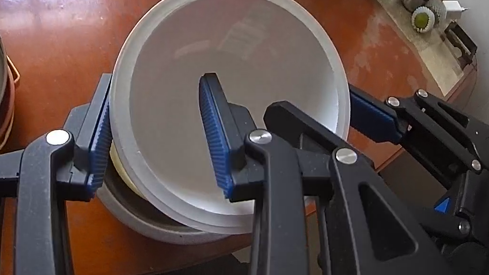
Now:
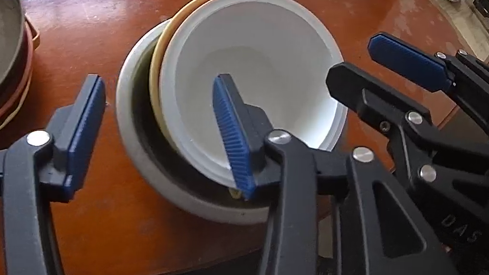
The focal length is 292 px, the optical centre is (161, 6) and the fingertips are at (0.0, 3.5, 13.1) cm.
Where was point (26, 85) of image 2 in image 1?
[9, 124]
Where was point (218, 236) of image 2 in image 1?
[162, 252]
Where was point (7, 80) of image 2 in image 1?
out of view
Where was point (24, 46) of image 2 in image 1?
[7, 90]
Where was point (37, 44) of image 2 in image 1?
[18, 85]
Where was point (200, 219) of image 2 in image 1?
[147, 238]
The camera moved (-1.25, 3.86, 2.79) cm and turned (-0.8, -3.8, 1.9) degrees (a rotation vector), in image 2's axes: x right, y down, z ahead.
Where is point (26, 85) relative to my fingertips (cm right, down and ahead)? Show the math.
In image 1: (9, 124)
Lens distortion: too large to triangulate
Depth by eye ~ 16.4 cm
Right of the camera ~ -8.5 cm
Down from the camera ~ 5.0 cm
Offset = (right, down, depth) - fingertips = (-8.5, 5.0, 16.4) - (0.0, 3.5, 13.1) = (-8.5, 1.5, 3.3) cm
Between the fingers? no
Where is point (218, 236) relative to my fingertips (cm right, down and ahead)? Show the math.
In image 1: (162, 252)
Lens distortion: too large to triangulate
Depth by eye ~ 13.2 cm
Right of the camera ~ 3.4 cm
Down from the camera ~ 13.8 cm
Offset = (right, down, depth) - fingertips = (3.4, 13.8, 13.2) - (0.0, 3.5, 13.1) = (3.4, 10.3, 0.1) cm
Between the fingers? no
